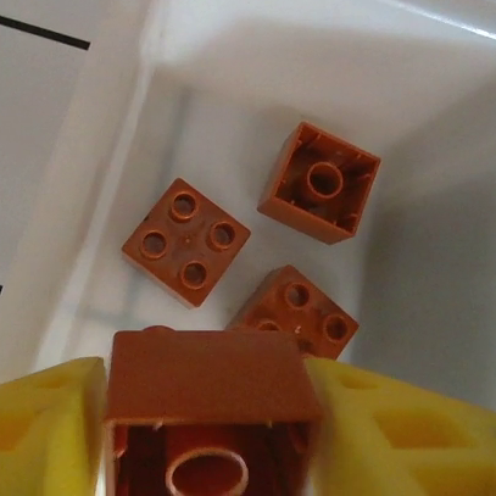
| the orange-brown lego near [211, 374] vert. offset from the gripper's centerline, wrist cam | 1.3 cm up. |
